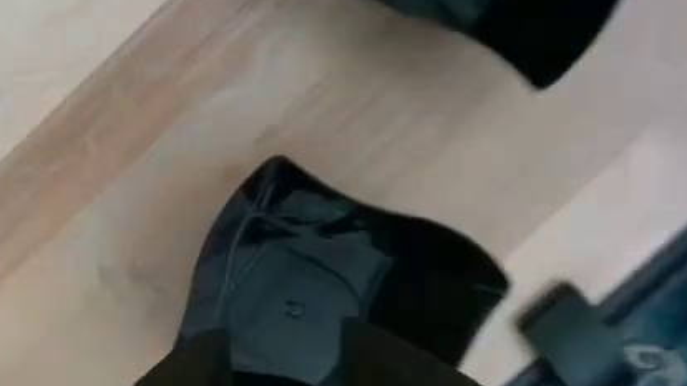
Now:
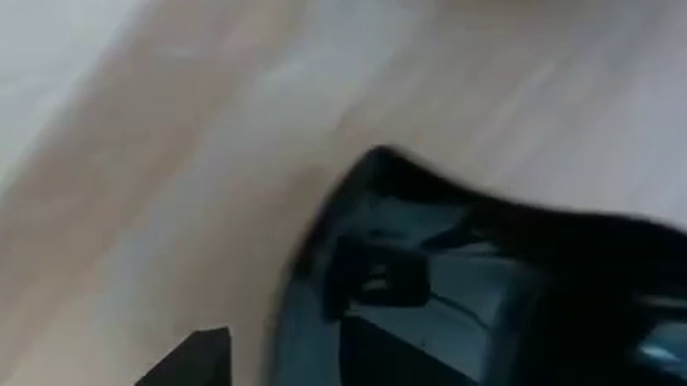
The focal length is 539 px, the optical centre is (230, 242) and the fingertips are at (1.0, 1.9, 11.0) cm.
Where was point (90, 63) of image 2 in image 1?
[91, 70]
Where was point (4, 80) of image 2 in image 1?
[25, 73]
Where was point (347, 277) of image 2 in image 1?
[250, 247]
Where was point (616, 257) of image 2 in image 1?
[431, 253]
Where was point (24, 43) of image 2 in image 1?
[44, 49]
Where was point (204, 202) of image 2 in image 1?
[157, 181]
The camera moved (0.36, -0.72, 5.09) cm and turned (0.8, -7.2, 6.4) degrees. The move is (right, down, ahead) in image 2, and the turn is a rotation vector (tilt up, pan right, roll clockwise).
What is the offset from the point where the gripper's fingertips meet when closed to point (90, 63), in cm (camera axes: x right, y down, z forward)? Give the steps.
Match in image 1: (91, 70)
Lens distortion: small
With the camera's turn undone = (91, 70) rotated by (-0.8, 7.2, -6.4) degrees = (144, 95)
Disparity in x = 144 − 90 = 54 px
Pixels from centre = 144 − 230 = -86 px
Depth = (focal length × move right − pixels from centre × move ahead) ÷ disparity = (539 × 0.36 − (-86) × 5.09) ÷ 54 = (194.04 − (-437.74)) ÷ 54 = 631.78 ÷ 54 = 11.7 cm
Right of the camera = (x − centre x) × depth ÷ focal length = (90 − 230) × 11.7 ÷ 539 = -3.0 cm
Down from the camera = (y − centre y) × depth ÷ focal length = (63 − 242) × 11.7 ÷ 539 = -3.9 cm
From the fingertips = (right, down, depth) − fingertips = (-3.0, -3.9, 11.7) − (1.0, 1.9, 11.0) = (-4.0, -5.8, 0.7) cm
Would closing now pinch that exact spot? no
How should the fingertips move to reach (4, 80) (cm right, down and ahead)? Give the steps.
Match in image 1: (25, 73)
Lens distortion: small
With the camera's turn undone = (25, 73) rotated by (-0.8, 7.2, -6.4) degrees = (84, 107)
Disparity in x = 84 − 4 = 80 px
Pixels from centre = 84 − 230 = -146 px
Depth = (focal length × move right − pixels from centre × move ahead) ÷ disparity = (539 × 0.36 − (-146) × 5.09) ÷ 80 = (194.04 − (-743.14)) ÷ 80 = 937.18 ÷ 80 = 11.7 cm
Right of the camera = (x − centre x) × depth ÷ focal length = (4 − 230) × 11.7 ÷ 539 = -4.9 cm
Down from the camera = (y − centre y) × depth ÷ focal length = (80 − 242) × 11.7 ÷ 539 = -3.5 cm
From the fingertips = (right, down, depth) − fingertips = (-4.9, -3.5, 11.7) − (1.0, 1.9, 11.0) = (-5.9, -5.4, 0.7) cm
Would closing now pinch that exact spot? no
